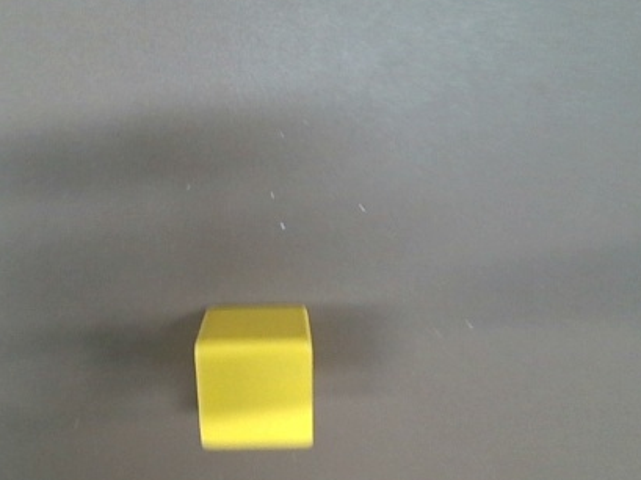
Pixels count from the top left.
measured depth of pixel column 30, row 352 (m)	0.303
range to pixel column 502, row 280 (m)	0.308
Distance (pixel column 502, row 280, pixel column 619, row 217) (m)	0.062
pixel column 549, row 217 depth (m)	0.303
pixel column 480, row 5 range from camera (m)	0.281
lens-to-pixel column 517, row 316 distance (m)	0.313
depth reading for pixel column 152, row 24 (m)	0.274
